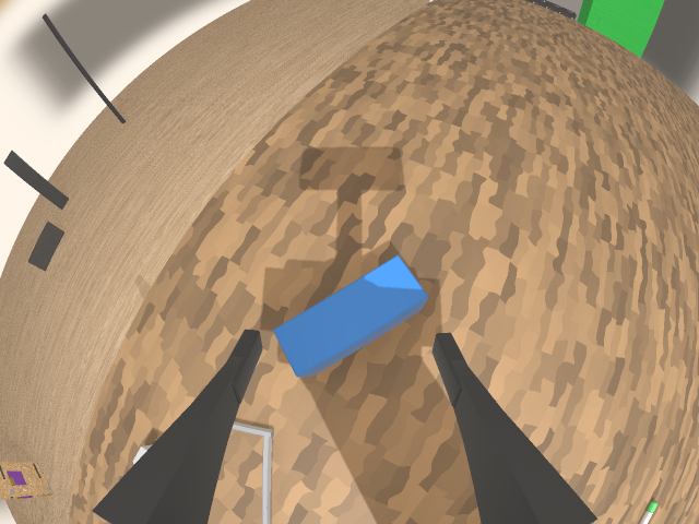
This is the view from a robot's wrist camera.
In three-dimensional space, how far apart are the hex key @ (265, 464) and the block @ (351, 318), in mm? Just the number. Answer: 101
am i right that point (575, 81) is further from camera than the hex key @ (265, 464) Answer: Yes
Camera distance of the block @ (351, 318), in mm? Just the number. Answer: 128
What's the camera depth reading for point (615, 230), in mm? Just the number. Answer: 152
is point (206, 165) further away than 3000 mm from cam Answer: No
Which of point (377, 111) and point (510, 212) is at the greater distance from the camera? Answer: point (377, 111)
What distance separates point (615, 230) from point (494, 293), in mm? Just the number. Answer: 136
